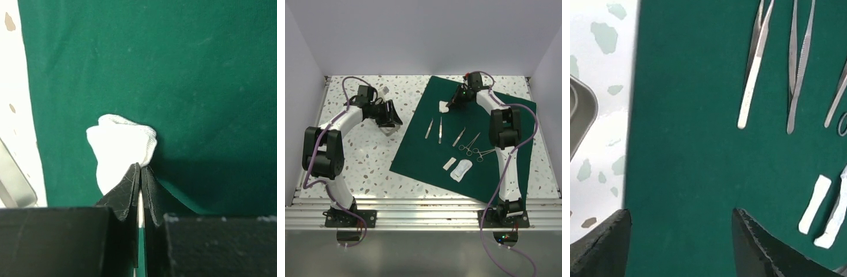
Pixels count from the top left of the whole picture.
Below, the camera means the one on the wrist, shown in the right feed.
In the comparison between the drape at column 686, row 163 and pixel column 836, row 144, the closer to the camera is the drape at column 686, row 163.
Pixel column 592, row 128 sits 0.204 m from the camera.
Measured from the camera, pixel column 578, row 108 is 0.195 m away.
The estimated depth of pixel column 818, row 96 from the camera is 0.353 m.
